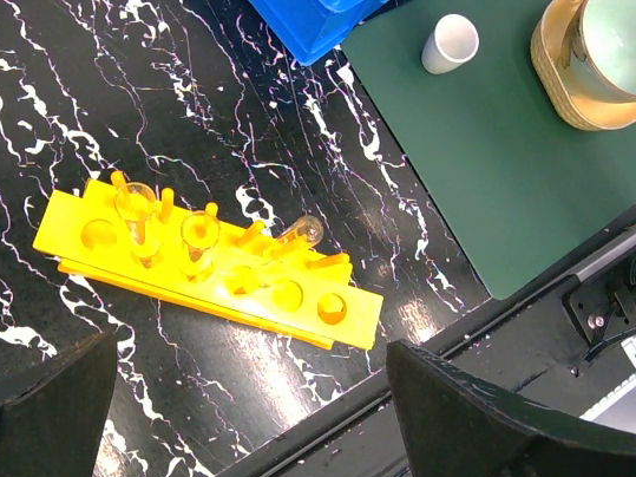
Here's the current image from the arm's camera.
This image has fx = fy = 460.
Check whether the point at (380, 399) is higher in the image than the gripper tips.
no

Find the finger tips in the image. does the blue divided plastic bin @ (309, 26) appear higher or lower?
higher

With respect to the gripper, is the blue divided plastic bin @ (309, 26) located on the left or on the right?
right

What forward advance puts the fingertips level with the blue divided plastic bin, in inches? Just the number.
12.9

